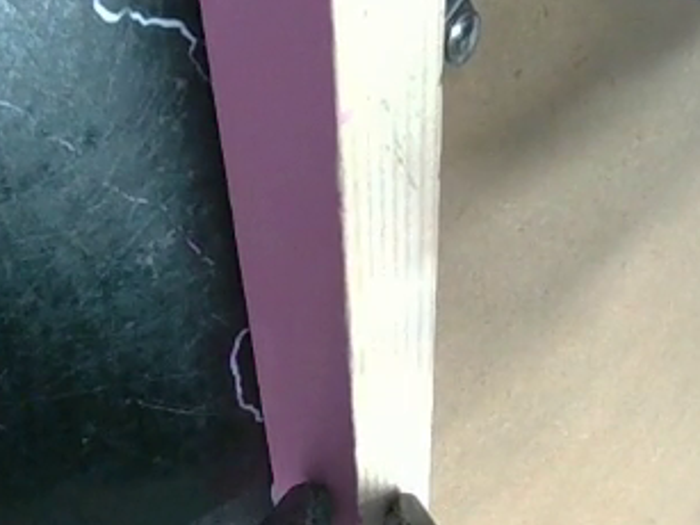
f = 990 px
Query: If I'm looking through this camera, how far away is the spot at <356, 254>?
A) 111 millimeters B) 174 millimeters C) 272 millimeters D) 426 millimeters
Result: A
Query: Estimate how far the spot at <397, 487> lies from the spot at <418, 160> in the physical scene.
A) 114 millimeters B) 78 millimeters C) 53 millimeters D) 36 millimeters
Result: C
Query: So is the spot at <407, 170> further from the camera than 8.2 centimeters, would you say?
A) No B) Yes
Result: B
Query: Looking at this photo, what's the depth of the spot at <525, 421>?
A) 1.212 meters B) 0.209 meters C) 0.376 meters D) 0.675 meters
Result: B
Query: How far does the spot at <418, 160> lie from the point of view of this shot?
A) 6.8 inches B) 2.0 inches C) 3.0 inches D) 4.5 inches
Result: D
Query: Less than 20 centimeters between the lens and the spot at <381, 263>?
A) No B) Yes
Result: B
